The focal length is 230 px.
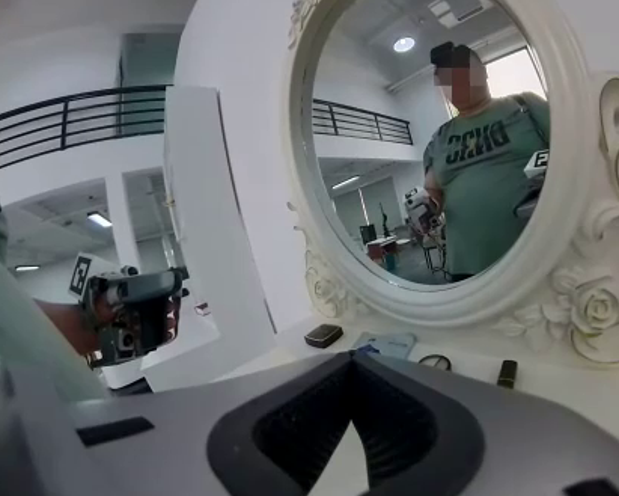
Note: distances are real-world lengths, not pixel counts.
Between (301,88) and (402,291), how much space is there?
484 millimetres

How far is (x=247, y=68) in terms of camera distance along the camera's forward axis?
69.3 centimetres

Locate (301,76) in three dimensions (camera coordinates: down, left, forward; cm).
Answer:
(-38.4, 2.9, 44.0)

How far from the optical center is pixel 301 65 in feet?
1.398

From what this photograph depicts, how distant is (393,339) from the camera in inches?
15.21

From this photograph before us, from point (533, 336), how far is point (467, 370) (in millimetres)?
103

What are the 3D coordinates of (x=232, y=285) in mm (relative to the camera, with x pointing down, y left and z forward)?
(168, 346, 1009)

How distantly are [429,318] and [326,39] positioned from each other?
0.584 meters

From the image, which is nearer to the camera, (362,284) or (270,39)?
(362,284)

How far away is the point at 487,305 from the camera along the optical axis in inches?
9.04

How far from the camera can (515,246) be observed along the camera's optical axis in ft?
0.635

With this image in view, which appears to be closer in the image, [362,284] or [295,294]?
[362,284]

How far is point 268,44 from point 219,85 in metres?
0.587

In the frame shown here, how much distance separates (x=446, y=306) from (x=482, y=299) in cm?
5.7

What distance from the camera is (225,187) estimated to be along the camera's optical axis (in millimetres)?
1019

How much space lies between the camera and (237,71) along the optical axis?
771mm

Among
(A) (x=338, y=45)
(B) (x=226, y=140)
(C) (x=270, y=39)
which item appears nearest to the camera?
(A) (x=338, y=45)

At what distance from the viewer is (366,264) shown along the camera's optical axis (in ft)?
1.460

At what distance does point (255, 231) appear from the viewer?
972mm

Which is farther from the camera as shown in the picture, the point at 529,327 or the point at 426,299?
the point at 426,299

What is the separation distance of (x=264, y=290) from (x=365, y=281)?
747mm

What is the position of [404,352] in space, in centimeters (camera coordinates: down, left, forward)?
(17.9, -15.7, 34.4)

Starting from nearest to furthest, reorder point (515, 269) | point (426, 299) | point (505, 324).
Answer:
point (515, 269) → point (505, 324) → point (426, 299)
